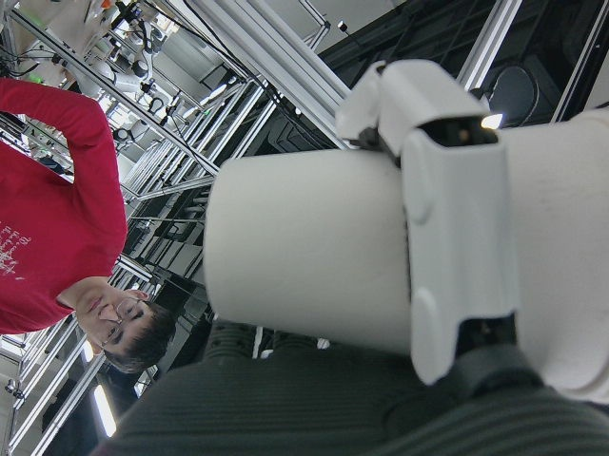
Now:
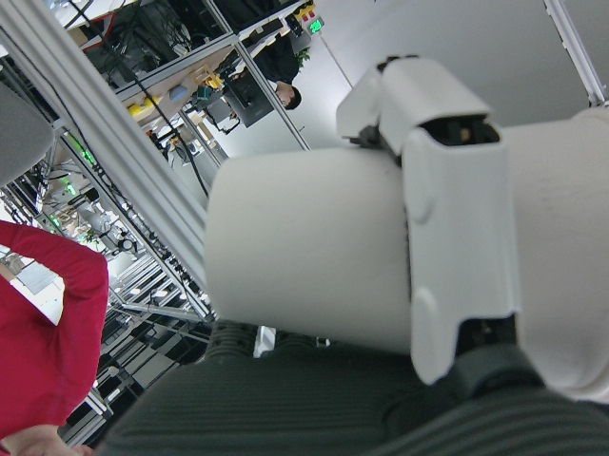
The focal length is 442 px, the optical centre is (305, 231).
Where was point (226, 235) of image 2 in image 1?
moved
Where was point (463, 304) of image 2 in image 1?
moved
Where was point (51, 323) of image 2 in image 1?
[67, 181]
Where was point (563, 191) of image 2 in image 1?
moved
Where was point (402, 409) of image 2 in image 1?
on the gripper
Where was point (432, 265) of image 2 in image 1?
moved
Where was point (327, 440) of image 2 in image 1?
on the gripper
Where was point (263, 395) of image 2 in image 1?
on the gripper
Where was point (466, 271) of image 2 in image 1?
moved
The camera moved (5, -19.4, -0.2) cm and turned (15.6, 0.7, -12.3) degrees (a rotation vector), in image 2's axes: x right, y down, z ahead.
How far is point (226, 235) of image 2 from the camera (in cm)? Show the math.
In image 1: it moved, so can't triangulate
Depth: about 12.0 cm
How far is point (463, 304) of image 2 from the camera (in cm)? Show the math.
In image 1: it moved, so can't triangulate
Depth: about 8.3 cm
